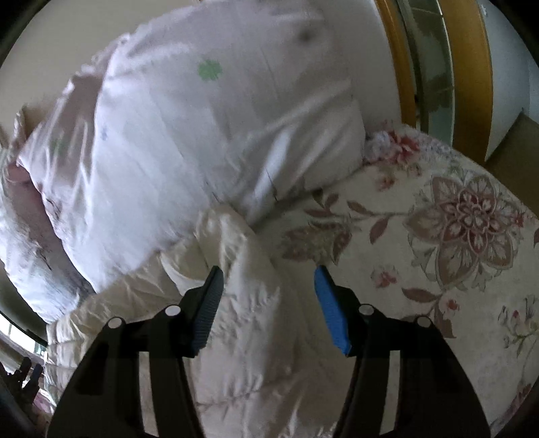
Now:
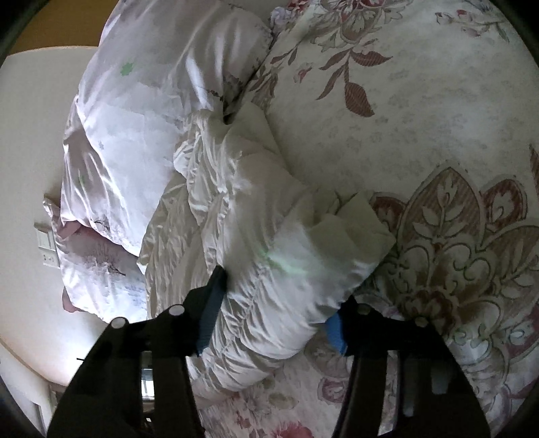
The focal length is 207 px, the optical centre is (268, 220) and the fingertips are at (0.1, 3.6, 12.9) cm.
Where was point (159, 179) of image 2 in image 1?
[148, 238]
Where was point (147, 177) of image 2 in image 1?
[134, 227]
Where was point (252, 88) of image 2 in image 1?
[308, 211]
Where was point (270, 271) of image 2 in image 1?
out of view
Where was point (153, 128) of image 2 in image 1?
[180, 182]
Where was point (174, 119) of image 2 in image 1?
[214, 192]
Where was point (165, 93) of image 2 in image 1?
[229, 154]
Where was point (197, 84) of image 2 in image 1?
[267, 170]
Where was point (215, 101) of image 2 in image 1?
[268, 203]
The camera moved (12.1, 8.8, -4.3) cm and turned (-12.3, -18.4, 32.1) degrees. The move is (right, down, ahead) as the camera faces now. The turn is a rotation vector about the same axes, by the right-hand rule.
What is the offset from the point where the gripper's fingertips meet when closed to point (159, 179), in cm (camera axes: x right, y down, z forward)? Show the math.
Same point in image 1: (148, 238)
Lens distortion: too large to triangulate
Depth by eye ≈ 28.8 cm
Right of the camera ≈ -17.1 cm
Down from the camera ≈ -6.4 cm
Offset = (right, down, depth) - fingertips = (-17.1, -6.4, 28.8) - (0.1, 3.6, 12.9) = (-17.2, -10.0, 15.9) cm
If I closed now, would that point be between the fingertips? no
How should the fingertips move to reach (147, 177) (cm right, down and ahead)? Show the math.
Same point in image 1: (134, 227)
Lens distortion: too large to triangulate
Depth by eye ≈ 28.1 cm
Right of the camera ≈ -19.1 cm
Down from the camera ≈ -6.7 cm
Offset = (right, down, depth) - fingertips = (-19.1, -6.7, 28.1) - (0.1, 3.6, 12.9) = (-19.2, -10.3, 15.2) cm
If I closed now, would that point be between the fingertips? no
